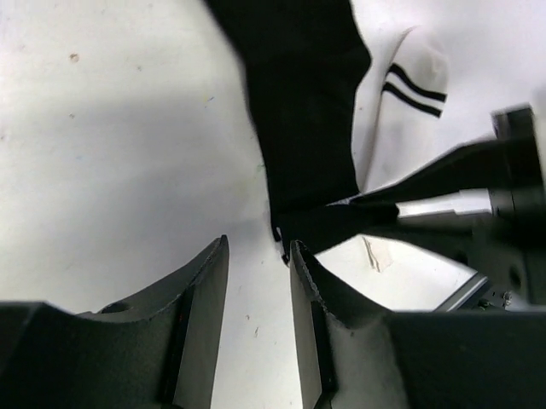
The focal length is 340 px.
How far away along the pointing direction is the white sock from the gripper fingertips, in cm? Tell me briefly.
Close to 15.7 cm.

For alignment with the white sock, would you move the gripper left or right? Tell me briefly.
My answer: right.

